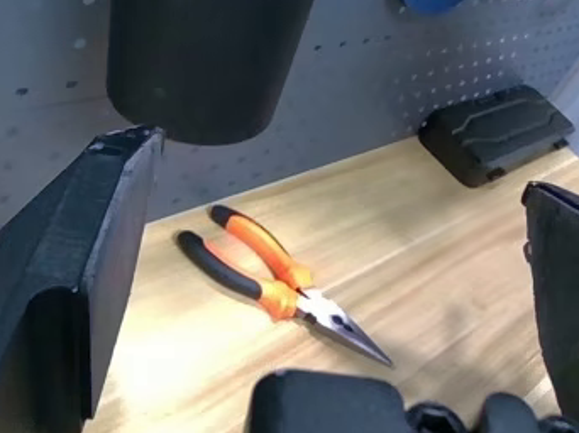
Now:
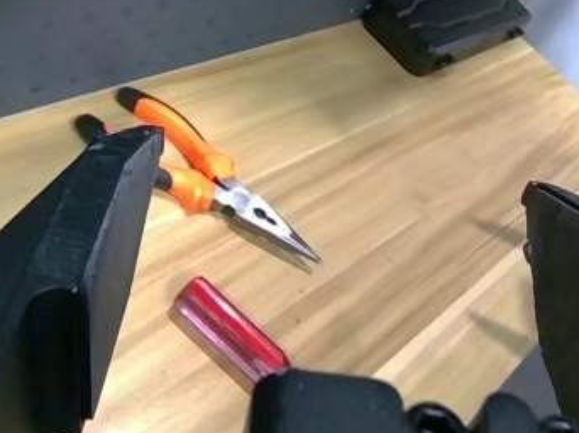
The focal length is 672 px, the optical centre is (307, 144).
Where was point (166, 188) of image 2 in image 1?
[256, 297]
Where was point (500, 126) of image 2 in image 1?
hidden
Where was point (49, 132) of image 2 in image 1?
[156, 247]
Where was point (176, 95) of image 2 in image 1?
[260, 211]
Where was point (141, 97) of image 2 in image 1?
[231, 214]
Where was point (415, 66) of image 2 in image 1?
[469, 179]
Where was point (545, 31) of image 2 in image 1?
out of view
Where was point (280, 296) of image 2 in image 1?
hidden
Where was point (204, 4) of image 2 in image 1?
[286, 132]
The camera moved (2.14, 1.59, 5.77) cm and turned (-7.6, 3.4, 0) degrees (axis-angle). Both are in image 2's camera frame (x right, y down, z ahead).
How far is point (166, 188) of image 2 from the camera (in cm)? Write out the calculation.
Match in image 1: (256, 297)
Lens distortion: small
With the camera's turn undone = (256, 297) rotated by (7.6, -3.4, 0) degrees = (217, 206)
Shift in x = 217 - 166 = 51 px
Pixels from centre = 217 - 307 = -90 px
Depth = (focal length · move right - pixels from centre · move ahead) / shift = (672 · 2.14 - (-90) · 5.77) / 51 = (1438.08 - (-519.3)) / 51 = 1957.38 / 51 = 38.4 cm
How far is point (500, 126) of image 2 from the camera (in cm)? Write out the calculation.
Match in image 1: hidden, so can't triangulate
Estimated depth ≈ 58.3 cm
